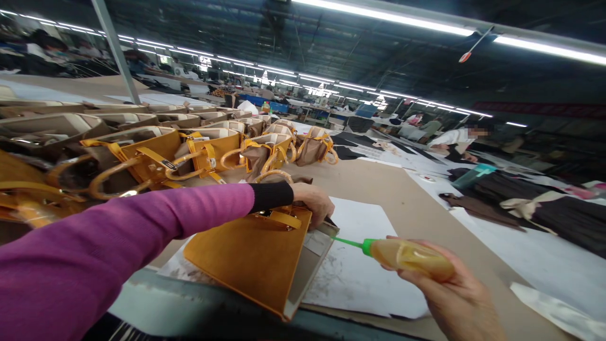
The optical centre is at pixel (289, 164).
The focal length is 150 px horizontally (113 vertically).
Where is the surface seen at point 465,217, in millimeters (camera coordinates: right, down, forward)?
(732, 296, 613)

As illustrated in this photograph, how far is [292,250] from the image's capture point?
218 millimetres

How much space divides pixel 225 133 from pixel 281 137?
21.6 centimetres

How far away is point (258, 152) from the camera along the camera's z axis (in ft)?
1.492

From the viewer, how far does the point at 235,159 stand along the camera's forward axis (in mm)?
591

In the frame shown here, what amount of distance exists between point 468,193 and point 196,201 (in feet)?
4.946

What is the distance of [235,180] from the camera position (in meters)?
0.531

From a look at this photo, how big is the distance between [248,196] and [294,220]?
0.114 metres

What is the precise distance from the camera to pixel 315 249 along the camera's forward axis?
0.903ft

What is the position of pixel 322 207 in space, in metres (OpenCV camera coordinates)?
(0.058, 0.104, 0.268)

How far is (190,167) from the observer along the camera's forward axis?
47.1cm

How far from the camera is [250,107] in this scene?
56.46 inches

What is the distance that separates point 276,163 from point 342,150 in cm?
63.0

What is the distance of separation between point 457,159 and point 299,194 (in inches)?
96.82

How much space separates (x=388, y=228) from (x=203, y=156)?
0.644 meters

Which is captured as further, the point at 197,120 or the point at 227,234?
the point at 197,120

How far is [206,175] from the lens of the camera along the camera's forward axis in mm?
510

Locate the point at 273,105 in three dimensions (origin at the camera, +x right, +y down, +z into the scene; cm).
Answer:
(-48.4, -210.7, 392.8)

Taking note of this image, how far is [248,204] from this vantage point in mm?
193
